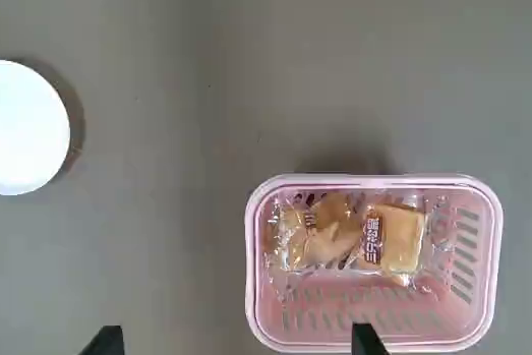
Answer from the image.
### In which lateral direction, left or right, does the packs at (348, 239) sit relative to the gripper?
right

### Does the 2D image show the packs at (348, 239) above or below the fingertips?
above

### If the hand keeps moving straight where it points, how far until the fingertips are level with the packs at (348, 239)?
~36.0 centimetres

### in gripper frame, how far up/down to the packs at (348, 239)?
5.4 centimetres down

